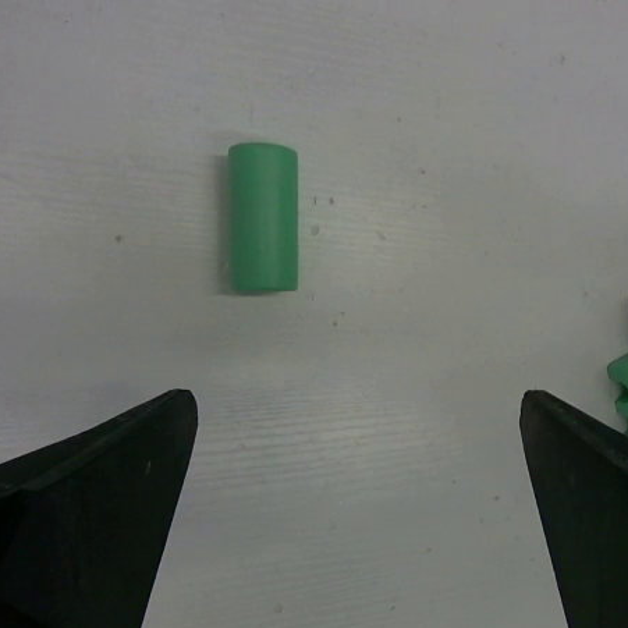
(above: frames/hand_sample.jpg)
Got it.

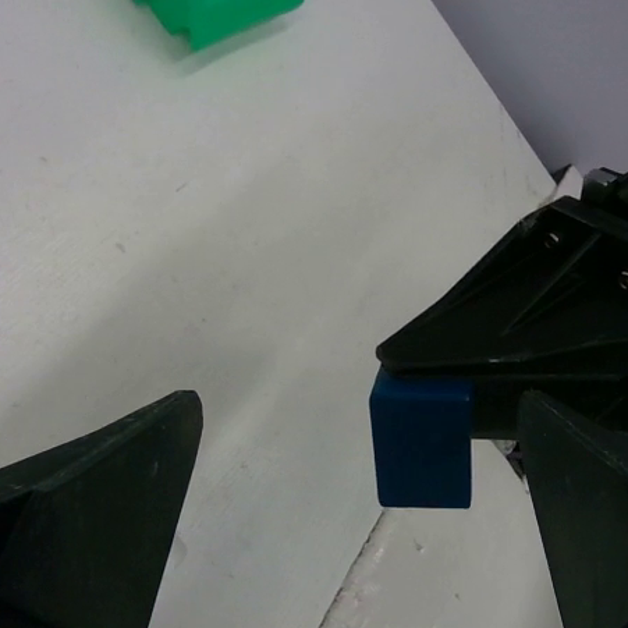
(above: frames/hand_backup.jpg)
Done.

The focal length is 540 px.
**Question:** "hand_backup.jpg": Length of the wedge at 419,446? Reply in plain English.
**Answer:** Based on the photo, the length of the wedge at 419,446 is estimated at 0.040 meters.

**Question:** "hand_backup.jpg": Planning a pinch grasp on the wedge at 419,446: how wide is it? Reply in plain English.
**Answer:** To fit around the wedge at 419,446, the fingers should spread 0.028 meters.

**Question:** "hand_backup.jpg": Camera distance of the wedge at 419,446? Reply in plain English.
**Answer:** The scene depth at the wedge at 419,446 is 0.161 meters.

